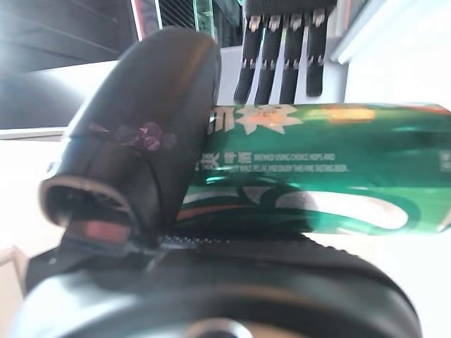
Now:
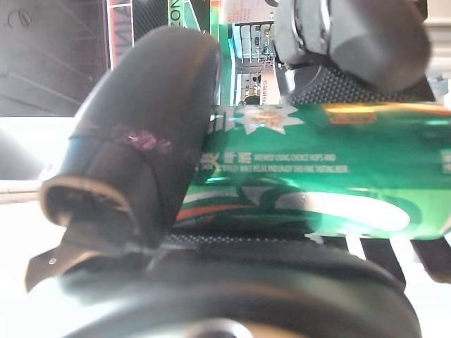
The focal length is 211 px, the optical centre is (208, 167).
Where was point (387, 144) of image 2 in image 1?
moved
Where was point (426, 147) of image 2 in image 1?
moved
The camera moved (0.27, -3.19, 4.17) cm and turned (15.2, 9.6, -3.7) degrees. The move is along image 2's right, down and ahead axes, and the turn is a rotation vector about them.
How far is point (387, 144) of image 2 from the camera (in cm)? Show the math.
In image 1: it moved, so can't triangulate
Estimated depth ~ 7.0 cm
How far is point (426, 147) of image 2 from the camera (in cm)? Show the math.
In image 1: it moved, so can't triangulate
Estimated depth ~ 6.9 cm
